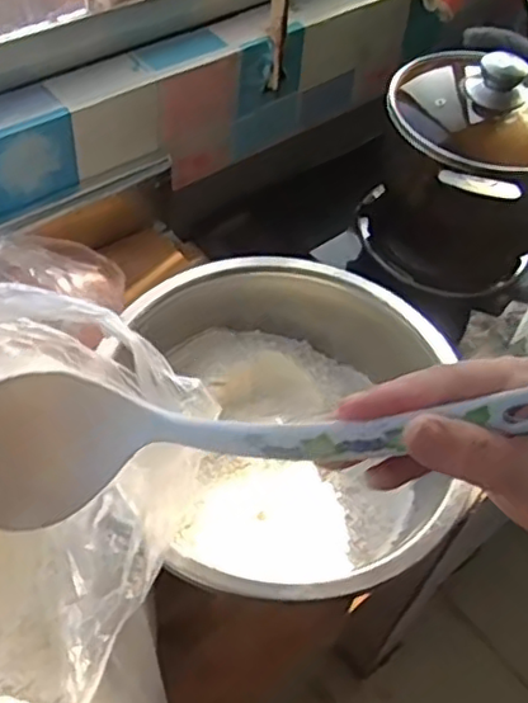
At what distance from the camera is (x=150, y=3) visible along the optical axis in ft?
2.476

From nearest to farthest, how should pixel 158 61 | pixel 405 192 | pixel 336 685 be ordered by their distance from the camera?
pixel 158 61, pixel 405 192, pixel 336 685

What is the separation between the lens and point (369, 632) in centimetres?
138.0

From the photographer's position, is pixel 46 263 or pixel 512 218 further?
pixel 512 218

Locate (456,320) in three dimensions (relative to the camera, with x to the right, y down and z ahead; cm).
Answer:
(21.7, -3.6, 84.2)

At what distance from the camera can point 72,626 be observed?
426 millimetres

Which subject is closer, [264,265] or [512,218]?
[264,265]

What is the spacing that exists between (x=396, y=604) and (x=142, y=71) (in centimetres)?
104.9

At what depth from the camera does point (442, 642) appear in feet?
4.537

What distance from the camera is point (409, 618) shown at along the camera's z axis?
1388mm

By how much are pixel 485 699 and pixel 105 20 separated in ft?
4.129

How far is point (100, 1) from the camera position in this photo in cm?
72.1

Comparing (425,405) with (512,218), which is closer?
(425,405)

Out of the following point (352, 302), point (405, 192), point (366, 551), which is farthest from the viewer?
point (405, 192)

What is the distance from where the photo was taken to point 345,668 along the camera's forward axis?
4.464 ft

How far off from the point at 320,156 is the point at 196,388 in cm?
48.0

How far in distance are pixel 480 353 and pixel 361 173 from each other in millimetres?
243

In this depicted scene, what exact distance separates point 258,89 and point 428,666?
1.056m

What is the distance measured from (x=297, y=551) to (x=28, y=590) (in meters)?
0.194

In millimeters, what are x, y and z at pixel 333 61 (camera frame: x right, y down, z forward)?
(87, -364, 922)

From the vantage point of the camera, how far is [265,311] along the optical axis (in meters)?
0.679

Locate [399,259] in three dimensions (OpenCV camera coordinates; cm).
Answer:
(16.4, -11.3, 90.4)

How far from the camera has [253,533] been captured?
1.868ft
